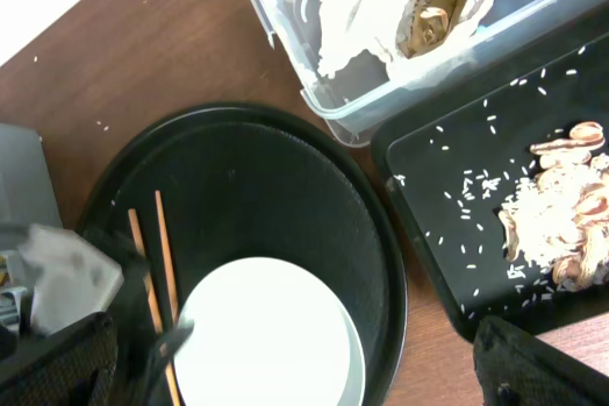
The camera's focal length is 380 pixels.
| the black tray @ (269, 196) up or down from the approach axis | Down |
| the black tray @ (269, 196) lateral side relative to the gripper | Left |
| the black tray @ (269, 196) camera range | 37cm |
